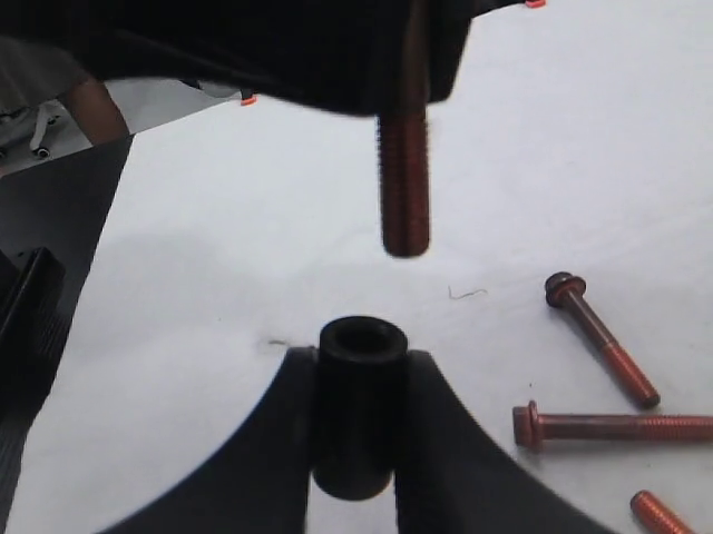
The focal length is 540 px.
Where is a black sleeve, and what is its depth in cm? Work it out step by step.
Position in the image: (357, 409)
Opposite edges: (351, 501), (368, 316)
Size in pixels = √((368 - 351)² + (501 - 316)²) = 186 px
Real size ≈ 3.7 cm
Depth = focal length · real size / size in pixels = 540 · 3.7 / 186 = 10.7 cm
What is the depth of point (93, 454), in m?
0.278
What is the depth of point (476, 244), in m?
0.323
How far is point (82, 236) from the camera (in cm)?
44.3
